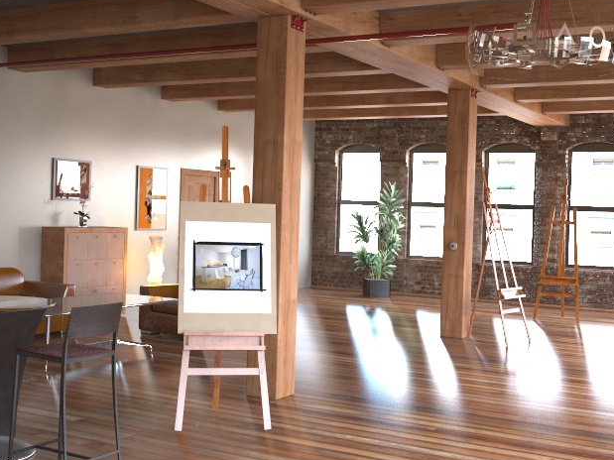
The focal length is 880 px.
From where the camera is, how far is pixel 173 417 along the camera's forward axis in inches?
250

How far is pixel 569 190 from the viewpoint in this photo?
15130mm

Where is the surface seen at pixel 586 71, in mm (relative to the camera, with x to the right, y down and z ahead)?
(1560, -883, 4897)

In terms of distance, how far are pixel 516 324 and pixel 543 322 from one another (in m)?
0.58

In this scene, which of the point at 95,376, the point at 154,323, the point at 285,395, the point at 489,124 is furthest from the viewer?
the point at 489,124

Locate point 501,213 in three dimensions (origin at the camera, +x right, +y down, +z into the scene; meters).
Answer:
(3.48, -0.29, 15.73)

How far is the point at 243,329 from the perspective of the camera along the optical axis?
6190 mm

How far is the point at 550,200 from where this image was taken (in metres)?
15.1

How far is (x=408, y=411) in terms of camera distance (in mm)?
6787

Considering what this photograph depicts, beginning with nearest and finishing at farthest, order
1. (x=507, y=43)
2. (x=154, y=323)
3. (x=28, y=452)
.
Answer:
1. (x=507, y=43)
2. (x=28, y=452)
3. (x=154, y=323)

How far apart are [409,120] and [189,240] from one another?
421 inches

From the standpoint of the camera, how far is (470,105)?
1083 cm

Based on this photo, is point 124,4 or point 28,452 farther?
point 124,4

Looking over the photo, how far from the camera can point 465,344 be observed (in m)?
10.4

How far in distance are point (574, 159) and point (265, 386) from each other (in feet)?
34.3

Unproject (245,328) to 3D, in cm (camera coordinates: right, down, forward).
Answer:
(-43, 69, 620)

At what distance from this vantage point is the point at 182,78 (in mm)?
11138

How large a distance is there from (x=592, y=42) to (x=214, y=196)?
34.8 ft

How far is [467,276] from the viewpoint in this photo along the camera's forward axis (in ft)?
36.0

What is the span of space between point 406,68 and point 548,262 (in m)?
6.89

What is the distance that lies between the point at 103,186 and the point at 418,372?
18.7ft

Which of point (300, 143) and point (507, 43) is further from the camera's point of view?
point (300, 143)

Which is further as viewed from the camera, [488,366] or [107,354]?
[488,366]
